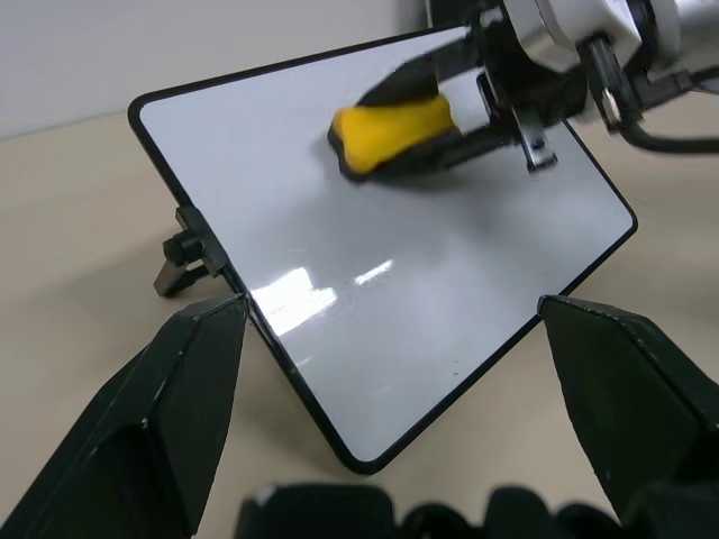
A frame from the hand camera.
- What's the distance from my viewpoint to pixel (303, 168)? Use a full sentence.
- Measured from the camera, pixel (303, 168) is 8.8 inches away.
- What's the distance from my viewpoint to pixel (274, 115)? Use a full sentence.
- Measured from the camera, pixel (274, 115) is 8.9 inches away.
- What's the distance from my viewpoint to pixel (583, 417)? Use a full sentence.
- Measured from the camera, pixel (583, 417) is 3.3 inches away.
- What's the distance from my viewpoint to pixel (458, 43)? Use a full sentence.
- Measured from the camera, pixel (458, 43) is 8.6 inches away.
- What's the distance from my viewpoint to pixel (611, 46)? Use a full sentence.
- Measured from the camera, pixel (611, 46) is 6.8 inches away.
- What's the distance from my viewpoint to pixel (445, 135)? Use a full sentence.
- Measured from the camera, pixel (445, 135) is 8.9 inches away.
